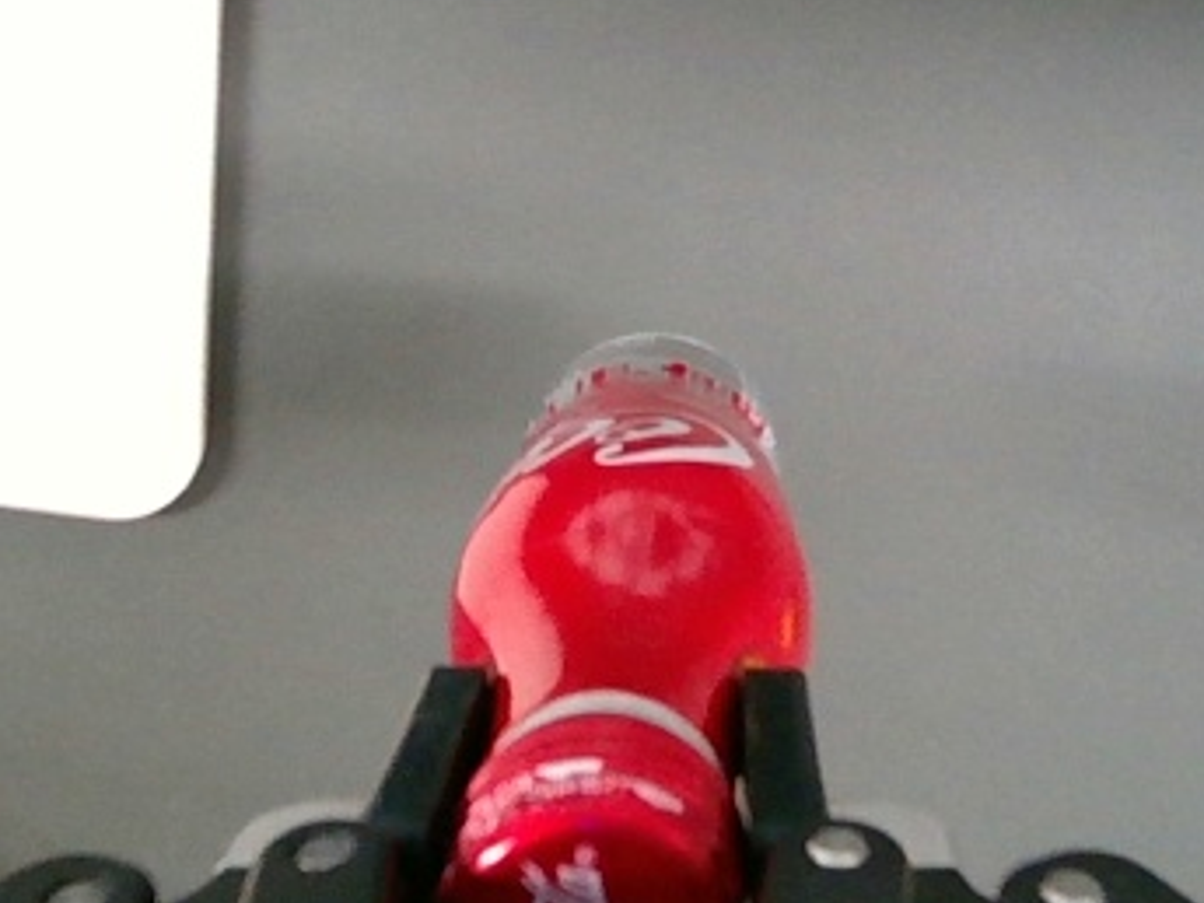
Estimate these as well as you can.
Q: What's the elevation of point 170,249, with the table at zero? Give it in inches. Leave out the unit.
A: 0.0
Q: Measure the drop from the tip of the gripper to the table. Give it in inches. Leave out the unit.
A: 13.5
